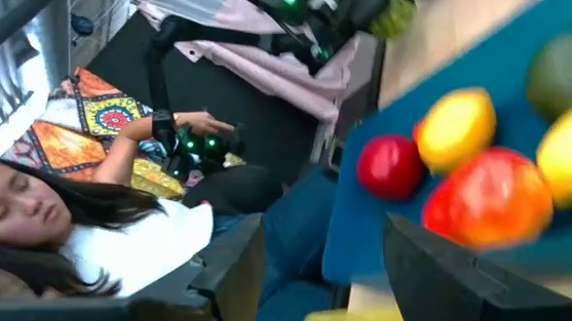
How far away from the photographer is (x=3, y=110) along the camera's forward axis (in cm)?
207.6

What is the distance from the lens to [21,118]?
7.280 ft

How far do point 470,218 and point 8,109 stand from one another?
2.691m

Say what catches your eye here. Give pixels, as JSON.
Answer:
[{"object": "person", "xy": [71, 231]}]

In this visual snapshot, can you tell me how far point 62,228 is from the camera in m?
0.556

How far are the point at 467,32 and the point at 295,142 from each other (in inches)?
71.17

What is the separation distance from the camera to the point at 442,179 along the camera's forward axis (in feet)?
1.022

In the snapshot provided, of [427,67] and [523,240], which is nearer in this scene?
[523,240]

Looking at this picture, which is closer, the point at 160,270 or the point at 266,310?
the point at 160,270

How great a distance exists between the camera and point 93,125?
1456 millimetres

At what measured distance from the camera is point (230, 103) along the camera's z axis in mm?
2088

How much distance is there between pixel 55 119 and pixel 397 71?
1419 millimetres

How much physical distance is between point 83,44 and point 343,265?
3.612 metres

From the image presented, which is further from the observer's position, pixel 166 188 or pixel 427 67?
pixel 166 188

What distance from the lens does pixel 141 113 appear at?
1.609 meters

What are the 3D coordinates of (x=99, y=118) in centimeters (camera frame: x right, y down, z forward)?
(-81.7, -18.4, 148.4)

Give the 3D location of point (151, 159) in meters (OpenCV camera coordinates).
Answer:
(-0.570, -0.004, 1.433)

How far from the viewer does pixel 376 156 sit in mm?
315
